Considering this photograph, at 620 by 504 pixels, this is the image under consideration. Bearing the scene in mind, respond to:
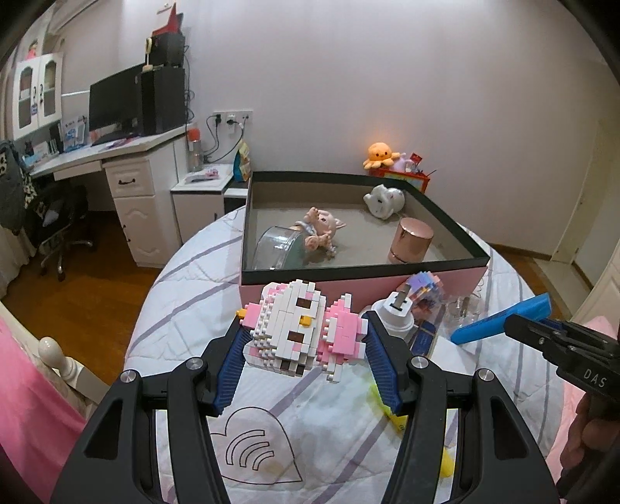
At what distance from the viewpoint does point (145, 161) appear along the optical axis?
824 millimetres

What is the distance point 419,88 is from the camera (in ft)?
3.429

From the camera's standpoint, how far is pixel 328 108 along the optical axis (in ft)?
3.855

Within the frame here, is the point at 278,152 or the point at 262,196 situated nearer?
the point at 262,196

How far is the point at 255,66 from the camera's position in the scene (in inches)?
39.77

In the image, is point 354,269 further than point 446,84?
No

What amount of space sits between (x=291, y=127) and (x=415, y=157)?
782 millimetres

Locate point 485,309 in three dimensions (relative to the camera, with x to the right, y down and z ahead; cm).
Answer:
(22.9, 6.9, 23.2)

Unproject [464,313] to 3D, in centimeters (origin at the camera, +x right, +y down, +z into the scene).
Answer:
(18.6, 6.8, 22.6)

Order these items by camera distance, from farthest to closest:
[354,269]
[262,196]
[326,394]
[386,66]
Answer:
[386,66], [262,196], [354,269], [326,394]

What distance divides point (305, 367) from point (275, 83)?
1.419 m

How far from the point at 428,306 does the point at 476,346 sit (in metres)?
0.082

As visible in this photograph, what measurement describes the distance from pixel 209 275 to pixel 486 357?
31.3cm

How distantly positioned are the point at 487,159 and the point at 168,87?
2.077 meters

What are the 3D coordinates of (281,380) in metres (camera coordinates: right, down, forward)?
(-0.017, 0.096, 0.164)

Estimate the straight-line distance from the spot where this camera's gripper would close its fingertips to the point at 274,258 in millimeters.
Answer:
87

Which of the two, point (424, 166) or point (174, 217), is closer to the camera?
point (174, 217)

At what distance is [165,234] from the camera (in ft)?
3.571

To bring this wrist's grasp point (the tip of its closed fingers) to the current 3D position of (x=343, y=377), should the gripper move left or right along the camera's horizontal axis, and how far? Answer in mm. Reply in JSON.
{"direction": "right", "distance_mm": 32}

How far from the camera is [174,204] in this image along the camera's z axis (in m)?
1.123

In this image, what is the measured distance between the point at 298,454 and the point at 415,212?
38.5 centimetres

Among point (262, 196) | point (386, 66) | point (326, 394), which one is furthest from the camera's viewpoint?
point (386, 66)

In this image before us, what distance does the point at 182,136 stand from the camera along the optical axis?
1.089m

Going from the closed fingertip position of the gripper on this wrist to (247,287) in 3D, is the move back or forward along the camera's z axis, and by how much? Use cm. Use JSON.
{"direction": "forward", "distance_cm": 5.4}

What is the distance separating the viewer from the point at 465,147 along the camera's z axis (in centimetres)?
123.2

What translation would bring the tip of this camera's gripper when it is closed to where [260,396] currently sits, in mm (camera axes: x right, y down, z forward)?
(-31, 68, 20)

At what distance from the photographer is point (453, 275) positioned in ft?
0.722
